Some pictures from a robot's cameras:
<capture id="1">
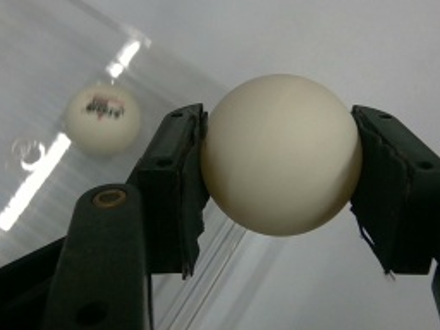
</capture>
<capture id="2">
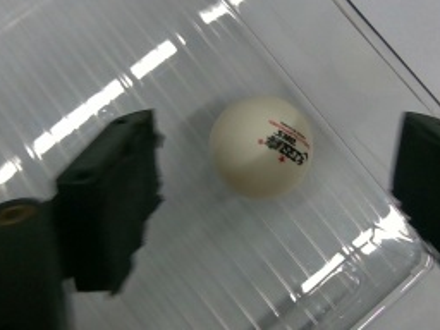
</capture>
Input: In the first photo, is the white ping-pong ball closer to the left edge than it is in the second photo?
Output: yes
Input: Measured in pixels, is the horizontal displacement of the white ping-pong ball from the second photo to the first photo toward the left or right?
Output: left
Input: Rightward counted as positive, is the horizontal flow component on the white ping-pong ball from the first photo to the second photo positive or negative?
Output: positive
